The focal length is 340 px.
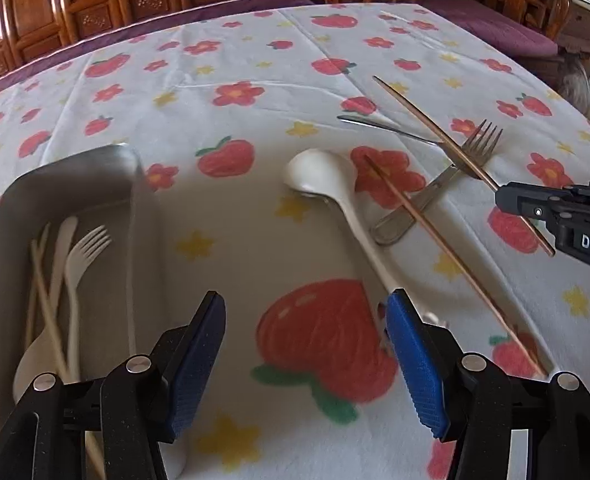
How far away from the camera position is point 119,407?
0.061 meters

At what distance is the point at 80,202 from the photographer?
0.759 ft

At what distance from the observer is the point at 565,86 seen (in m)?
1.123

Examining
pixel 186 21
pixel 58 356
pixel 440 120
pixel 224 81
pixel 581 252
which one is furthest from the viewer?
pixel 186 21

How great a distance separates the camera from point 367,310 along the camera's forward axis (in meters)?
0.193

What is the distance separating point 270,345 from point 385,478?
0.316 feet

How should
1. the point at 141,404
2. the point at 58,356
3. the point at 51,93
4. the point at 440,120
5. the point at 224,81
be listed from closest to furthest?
the point at 141,404, the point at 58,356, the point at 440,120, the point at 224,81, the point at 51,93

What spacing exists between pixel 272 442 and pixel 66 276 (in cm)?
15.9

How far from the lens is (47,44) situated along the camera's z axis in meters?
0.857

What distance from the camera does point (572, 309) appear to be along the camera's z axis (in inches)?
7.01

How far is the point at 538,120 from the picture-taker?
314 millimetres

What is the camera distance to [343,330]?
0.187 meters

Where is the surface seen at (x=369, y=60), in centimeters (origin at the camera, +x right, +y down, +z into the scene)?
(9.5, -23.0, 38.7)

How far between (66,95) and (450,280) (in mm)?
523

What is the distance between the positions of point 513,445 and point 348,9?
0.687 metres

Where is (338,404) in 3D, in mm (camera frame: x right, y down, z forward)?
(22, 86, 161)

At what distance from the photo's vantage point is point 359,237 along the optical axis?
0.218 meters

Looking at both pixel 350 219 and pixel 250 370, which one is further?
pixel 350 219

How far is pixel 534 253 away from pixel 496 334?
0.079 meters

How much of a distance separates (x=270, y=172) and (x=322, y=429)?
187mm

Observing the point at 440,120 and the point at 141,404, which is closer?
the point at 141,404

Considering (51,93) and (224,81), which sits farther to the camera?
(51,93)

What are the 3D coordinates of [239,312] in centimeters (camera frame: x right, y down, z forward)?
(-3.3, 4.2, 19.5)
